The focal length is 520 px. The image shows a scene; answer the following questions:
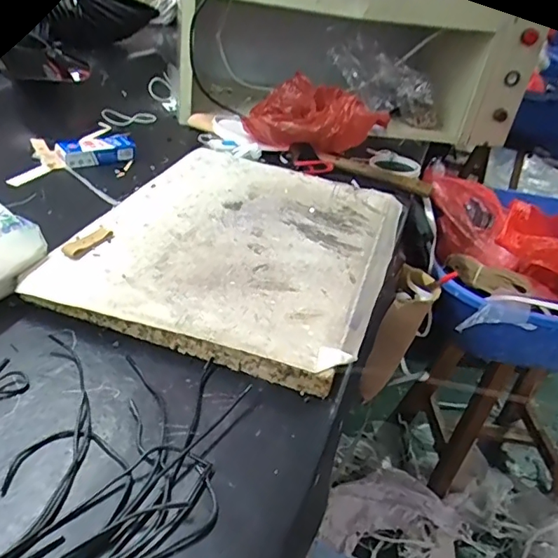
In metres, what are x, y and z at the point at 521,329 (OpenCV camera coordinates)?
(0.348, 0.072, 0.745)

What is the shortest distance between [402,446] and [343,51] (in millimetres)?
931

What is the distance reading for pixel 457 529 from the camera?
110.2cm

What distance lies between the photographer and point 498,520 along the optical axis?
1113mm

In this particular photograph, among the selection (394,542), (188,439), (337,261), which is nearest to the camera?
(188,439)

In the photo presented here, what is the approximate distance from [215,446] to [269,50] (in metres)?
0.942

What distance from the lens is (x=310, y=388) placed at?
431 mm

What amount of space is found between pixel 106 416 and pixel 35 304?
0.157 metres

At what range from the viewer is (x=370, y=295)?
1.765 ft

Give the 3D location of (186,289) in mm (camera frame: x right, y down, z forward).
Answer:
(-87, 10, 493)

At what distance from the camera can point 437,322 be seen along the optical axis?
2.873 feet

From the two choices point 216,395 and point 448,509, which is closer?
point 216,395

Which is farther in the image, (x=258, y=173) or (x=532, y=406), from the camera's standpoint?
(x=532, y=406)

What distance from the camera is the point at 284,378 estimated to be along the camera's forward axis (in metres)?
0.436

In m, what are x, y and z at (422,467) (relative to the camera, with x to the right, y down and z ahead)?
(0.341, 0.448, 1.237)

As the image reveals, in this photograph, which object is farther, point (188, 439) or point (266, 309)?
point (266, 309)

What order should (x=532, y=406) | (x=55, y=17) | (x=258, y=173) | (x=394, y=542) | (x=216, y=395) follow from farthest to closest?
(x=532, y=406)
(x=394, y=542)
(x=55, y=17)
(x=258, y=173)
(x=216, y=395)

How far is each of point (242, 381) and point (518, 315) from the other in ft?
1.573

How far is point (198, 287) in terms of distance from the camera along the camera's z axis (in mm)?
496

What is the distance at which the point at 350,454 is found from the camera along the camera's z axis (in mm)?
1225

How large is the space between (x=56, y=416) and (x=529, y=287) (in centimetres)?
74.9

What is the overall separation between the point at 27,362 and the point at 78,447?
0.100 metres

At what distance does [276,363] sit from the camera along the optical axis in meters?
0.430
